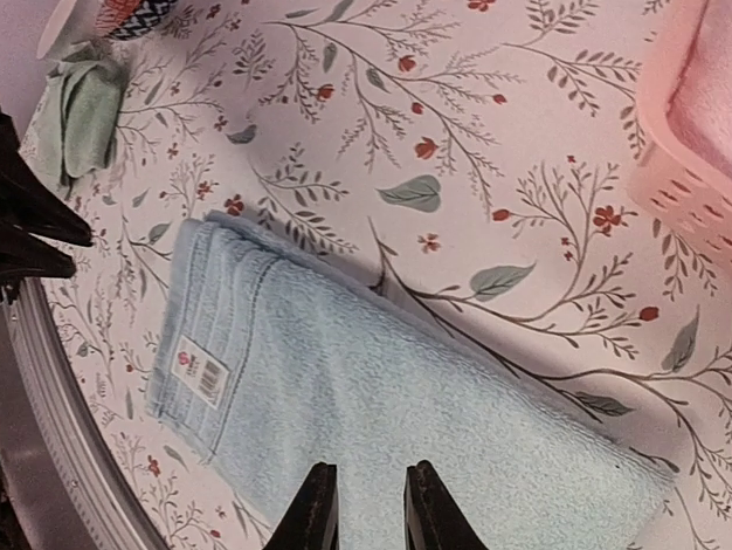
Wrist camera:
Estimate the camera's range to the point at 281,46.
24.3cm

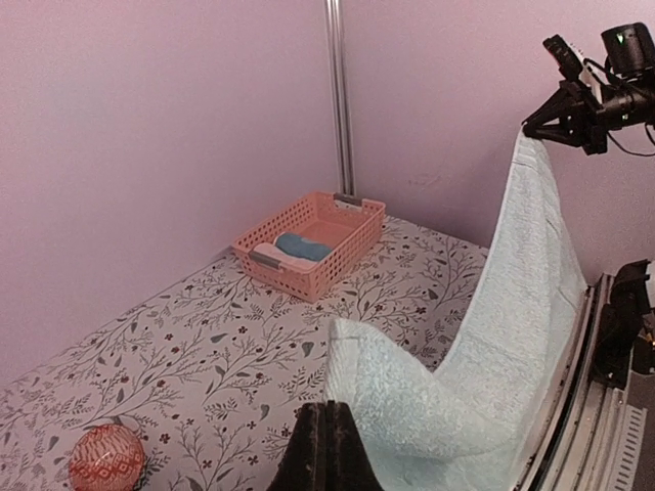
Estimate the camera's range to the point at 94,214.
54.3cm

